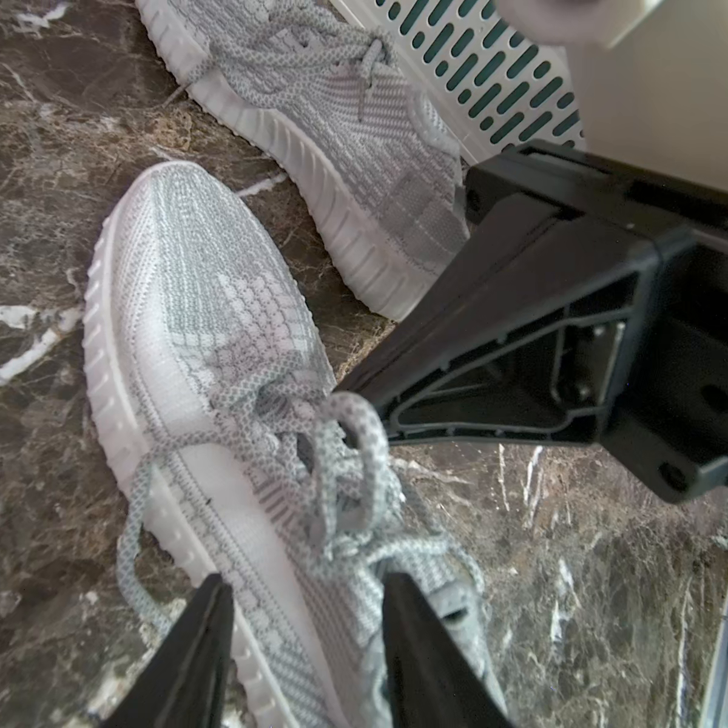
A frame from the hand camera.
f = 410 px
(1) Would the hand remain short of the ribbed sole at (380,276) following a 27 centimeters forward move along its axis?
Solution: no
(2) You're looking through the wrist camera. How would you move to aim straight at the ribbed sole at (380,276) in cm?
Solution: right: 3.7 centimeters / up: 3.1 centimeters
